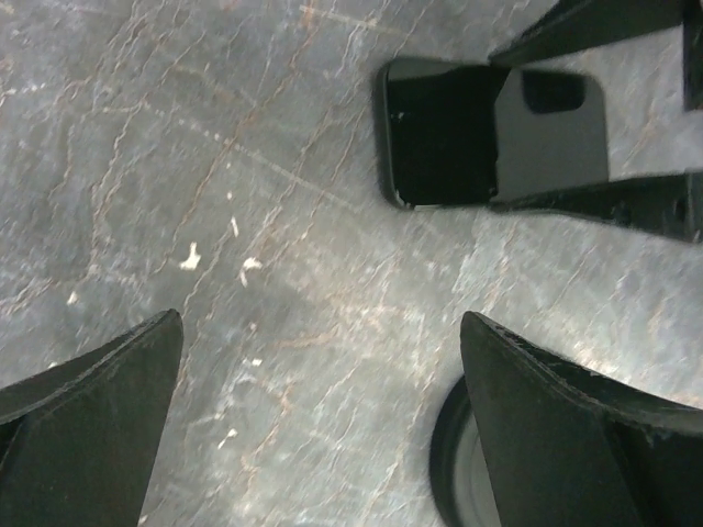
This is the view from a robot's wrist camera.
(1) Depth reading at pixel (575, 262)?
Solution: Around 27.8 centimetres
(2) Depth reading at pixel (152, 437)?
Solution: Around 12.2 centimetres
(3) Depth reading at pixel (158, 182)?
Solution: Around 18.7 centimetres
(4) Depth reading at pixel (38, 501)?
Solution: Around 7.2 centimetres
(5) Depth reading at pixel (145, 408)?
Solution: Around 11.6 centimetres
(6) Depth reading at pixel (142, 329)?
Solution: Around 12.1 centimetres
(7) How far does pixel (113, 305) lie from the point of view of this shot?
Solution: Around 18.0 centimetres
